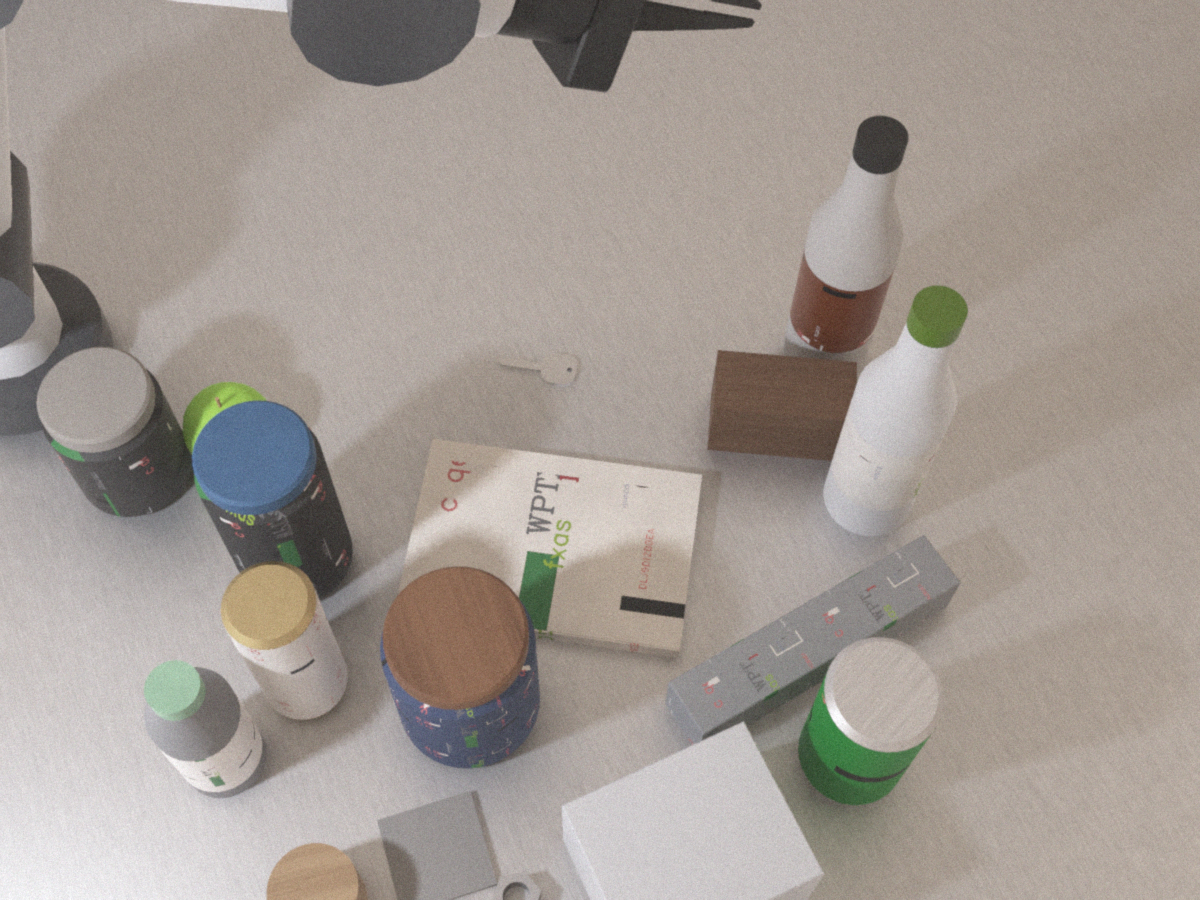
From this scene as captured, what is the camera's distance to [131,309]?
3.505 ft

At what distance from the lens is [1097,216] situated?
111.7 centimetres

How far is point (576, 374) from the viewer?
1.05 m

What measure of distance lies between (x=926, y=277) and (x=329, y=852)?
0.59 meters

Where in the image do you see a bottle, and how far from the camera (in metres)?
(850, 252), 0.916 metres

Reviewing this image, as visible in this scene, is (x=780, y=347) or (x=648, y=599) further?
(x=780, y=347)

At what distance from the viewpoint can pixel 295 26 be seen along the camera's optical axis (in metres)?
0.74

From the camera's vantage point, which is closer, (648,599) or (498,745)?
(498,745)

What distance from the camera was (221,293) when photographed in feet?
3.53

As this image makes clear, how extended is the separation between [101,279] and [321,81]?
23.9cm

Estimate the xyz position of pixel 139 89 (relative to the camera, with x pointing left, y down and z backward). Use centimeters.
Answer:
(36.4, -28.5, -116.5)

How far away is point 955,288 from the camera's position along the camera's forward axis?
1085 millimetres

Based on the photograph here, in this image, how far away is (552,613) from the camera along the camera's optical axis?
94.7cm

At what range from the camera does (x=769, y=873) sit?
31.60 inches

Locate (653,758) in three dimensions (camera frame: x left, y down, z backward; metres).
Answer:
(-0.033, 0.192, -0.917)

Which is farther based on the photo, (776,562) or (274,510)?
(776,562)

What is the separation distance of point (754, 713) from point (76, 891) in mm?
419

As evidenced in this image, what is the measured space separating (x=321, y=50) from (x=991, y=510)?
1.757 ft

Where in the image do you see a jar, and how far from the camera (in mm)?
(114, 431), 902 mm
